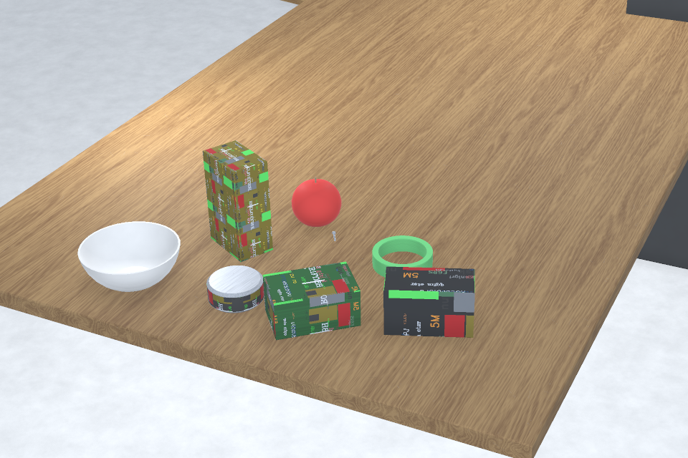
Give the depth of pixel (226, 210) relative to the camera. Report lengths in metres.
around 1.84 m
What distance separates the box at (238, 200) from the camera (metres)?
around 1.81 m
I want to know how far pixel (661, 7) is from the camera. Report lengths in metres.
around 2.72 m
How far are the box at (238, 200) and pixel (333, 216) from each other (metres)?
around 0.19 m
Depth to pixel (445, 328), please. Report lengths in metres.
around 1.67 m
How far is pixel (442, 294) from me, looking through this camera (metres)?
around 1.64 m
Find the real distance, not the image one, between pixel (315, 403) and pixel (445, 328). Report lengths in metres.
around 0.98 m
